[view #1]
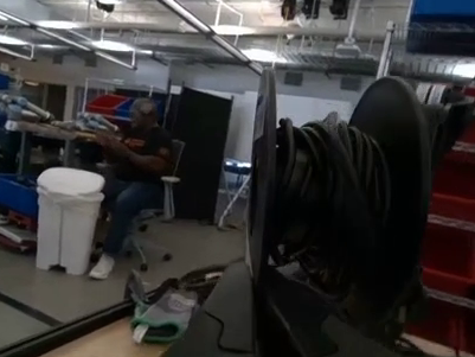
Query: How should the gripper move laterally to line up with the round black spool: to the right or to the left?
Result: Right
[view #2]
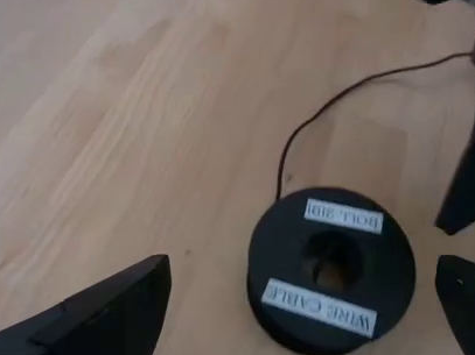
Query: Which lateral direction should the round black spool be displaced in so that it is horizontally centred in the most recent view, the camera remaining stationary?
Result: Left
